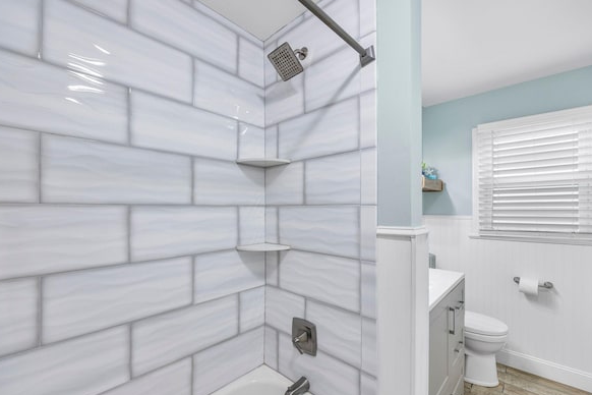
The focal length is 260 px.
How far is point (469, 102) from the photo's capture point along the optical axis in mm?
2442

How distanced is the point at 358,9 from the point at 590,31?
1655 millimetres

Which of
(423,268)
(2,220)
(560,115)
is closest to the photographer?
(2,220)

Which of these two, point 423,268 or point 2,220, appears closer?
point 2,220

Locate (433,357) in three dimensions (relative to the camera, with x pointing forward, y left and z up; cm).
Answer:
(123, -67, -77)

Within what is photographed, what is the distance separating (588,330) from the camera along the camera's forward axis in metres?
1.87

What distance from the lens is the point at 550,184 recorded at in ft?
6.66

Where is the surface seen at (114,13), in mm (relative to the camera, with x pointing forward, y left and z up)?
(899, 634, 640)

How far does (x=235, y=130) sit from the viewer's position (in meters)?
1.25

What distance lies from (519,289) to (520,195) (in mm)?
771

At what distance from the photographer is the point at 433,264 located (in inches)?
89.5

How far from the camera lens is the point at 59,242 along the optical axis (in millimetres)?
776

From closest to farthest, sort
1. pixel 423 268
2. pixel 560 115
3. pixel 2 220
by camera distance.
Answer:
pixel 2 220
pixel 423 268
pixel 560 115

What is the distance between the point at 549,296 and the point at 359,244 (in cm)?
212

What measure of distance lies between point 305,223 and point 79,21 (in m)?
1.07

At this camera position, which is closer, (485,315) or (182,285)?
(182,285)

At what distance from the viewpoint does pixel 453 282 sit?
1.58 metres

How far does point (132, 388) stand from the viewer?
909 millimetres

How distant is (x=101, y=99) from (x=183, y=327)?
90 centimetres

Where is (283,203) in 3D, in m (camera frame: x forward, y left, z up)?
(1.27, 0.06, -0.03)

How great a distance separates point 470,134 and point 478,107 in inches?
9.9

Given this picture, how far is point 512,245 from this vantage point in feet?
7.16

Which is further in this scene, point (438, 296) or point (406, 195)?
point (438, 296)
